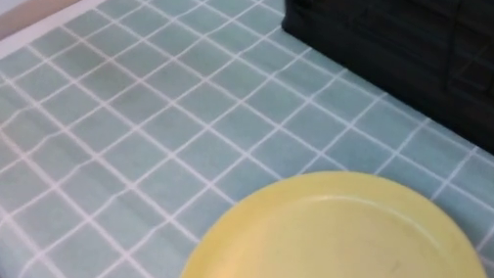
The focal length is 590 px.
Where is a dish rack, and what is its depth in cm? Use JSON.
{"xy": [391, 26], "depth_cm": 57.6}
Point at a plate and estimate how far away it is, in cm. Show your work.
Location: (333, 252)
Endpoints: (202, 241), (469, 241)
Size in pixels = 469 - 202 = 267 px
Physical size ~ 18.2 cm
Depth = focal length * physical size / size in pixels = 590 * 18.2 / 267 = 40.2 cm
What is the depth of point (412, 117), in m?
0.50
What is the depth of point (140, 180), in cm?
47.9
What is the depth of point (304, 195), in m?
0.44
